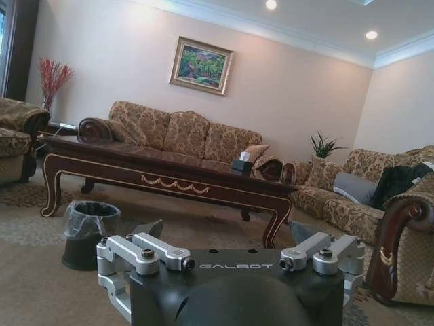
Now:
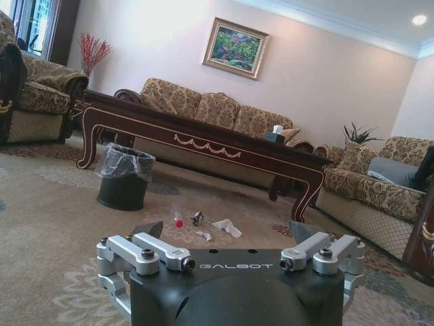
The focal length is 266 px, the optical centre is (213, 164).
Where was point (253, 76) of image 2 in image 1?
[221, 92]
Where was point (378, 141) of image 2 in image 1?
[344, 150]
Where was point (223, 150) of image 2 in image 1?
[191, 186]
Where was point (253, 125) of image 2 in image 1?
[223, 143]
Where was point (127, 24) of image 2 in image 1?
[88, 46]
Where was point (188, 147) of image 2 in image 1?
[156, 186]
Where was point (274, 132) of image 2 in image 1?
[242, 159]
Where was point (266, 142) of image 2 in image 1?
[233, 177]
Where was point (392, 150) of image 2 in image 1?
[355, 163]
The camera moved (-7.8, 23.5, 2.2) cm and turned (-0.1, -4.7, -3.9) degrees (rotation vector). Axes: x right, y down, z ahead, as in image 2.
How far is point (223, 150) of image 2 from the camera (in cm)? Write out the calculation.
Same point in image 1: (191, 186)
Lens distortion: small
Without the rotation = (191, 186) rotated by (0.1, 4.7, 3.9) degrees = (211, 185)
Parallax in y = 185 - 150 = 35 px
Pixels from centre = 185 - 164 = 21 px
Depth = (focal length * move down - pixels from centre * move ahead) / parallax = (266 * 23.5 - 21 * 2.2) / 35 = (6251 - 46.2) / 35 = 6204.8 / 35 = 177.3 cm
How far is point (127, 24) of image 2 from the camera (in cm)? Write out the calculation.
Same point in image 1: (88, 46)
Lens distortion: small
Without the rotation = (88, 46) rotated by (0.1, 4.7, 3.9) degrees = (122, 42)
Parallax in y = 42 - 24 = 18 px
Pixels from centre = 42 - 164 = -122 px
Depth = (focal length * move down - pixels from centre * move ahead) / parallax = (266 * 23.5 - (-122) * 2.2) / 18 = (6251 - (-268.4)) / 18 = 6519.4 / 18 = 362.2 cm
